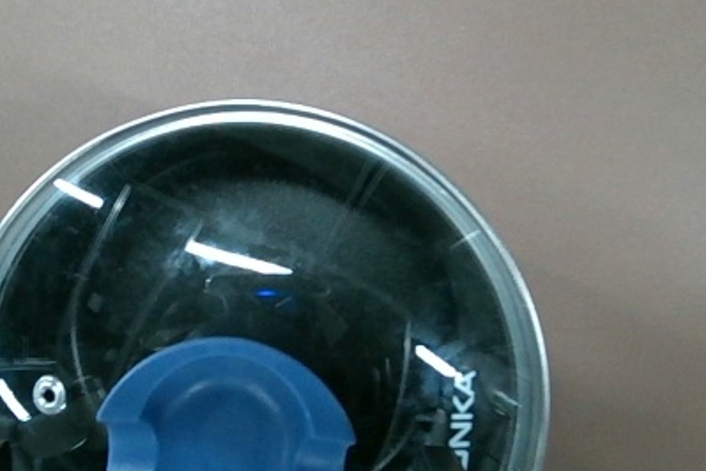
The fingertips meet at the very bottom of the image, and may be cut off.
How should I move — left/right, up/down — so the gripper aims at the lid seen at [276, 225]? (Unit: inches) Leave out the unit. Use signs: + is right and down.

+0.6, -2.0

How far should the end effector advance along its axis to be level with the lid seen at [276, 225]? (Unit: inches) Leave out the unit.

1.4

